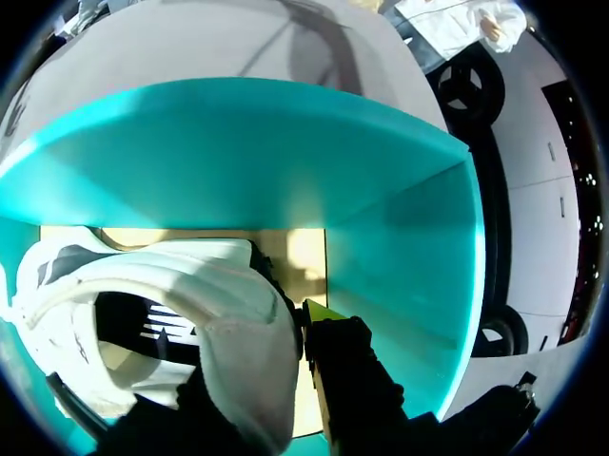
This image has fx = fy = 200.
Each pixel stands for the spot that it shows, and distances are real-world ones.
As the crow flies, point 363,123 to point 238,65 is 24cm.
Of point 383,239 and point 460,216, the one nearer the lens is point 460,216.
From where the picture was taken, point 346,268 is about 14cm away.
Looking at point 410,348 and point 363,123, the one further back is point 410,348.
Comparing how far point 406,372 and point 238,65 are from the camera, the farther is point 238,65.
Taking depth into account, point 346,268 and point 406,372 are 9cm apart.
